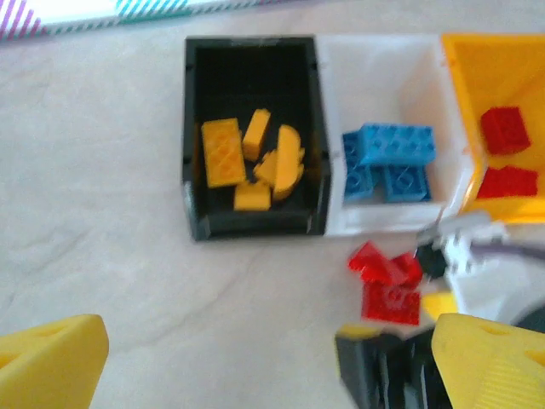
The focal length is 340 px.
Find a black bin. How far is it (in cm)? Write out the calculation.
Location: (235, 76)
Endpoints: (255, 37), (255, 235)
Size in pixels = 235 - 37 = 198 px
Physical size ~ 18.0 cm
Depth = focal length * physical size / size in pixels = 340 * 18.0 / 198 = 30.9 cm
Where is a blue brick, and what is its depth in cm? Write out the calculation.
Location: (387, 144)
Endpoints: (358, 144), (434, 145)
Size in pixels = sqrt((434 - 358)**2 + (145 - 144)**2) = 76 px
Physical size ~ 6.6 cm
Depth = focal length * physical size / size in pixels = 340 * 6.6 / 76 = 29.5 cm
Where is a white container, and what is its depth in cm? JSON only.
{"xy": [377, 78], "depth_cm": 36.2}
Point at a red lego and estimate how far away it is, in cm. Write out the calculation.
Location: (502, 123)
Endpoints: (496, 107), (511, 153)
Size in pixels = sqrt((511 - 496)**2 + (153 - 107)**2) = 48 px
Physical size ~ 5.3 cm
Depth = focal length * physical size / size in pixels = 340 * 5.3 / 48 = 37.5 cm
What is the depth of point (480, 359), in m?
0.074
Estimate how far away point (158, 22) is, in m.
0.409
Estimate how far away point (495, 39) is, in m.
0.324
